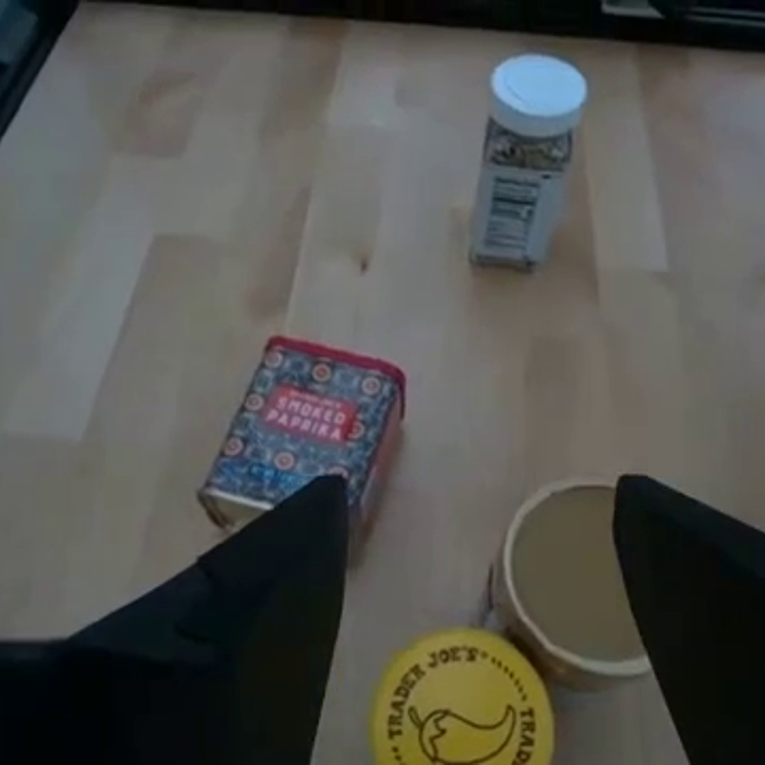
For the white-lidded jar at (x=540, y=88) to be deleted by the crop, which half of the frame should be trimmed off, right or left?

right

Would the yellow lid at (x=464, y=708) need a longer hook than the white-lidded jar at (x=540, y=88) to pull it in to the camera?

no

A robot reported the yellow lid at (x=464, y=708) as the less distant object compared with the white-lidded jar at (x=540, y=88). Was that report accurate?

yes

